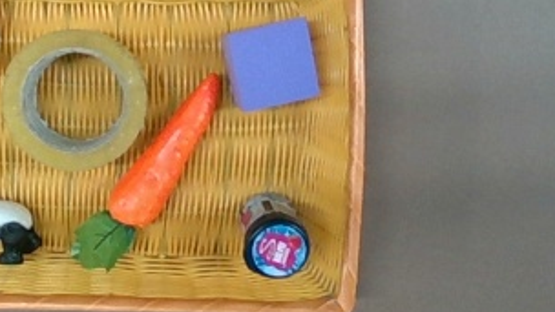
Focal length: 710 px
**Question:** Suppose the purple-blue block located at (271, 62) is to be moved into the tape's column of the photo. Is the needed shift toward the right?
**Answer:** No.

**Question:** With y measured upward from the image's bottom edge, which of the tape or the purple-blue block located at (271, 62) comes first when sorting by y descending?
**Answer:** The purple-blue block.

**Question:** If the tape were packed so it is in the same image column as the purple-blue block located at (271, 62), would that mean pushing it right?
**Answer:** Yes.

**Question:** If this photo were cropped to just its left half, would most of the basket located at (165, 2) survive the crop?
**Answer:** Yes.

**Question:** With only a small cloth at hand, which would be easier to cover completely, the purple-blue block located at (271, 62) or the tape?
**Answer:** The purple-blue block.

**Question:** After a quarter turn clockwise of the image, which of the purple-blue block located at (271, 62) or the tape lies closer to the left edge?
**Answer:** The tape.

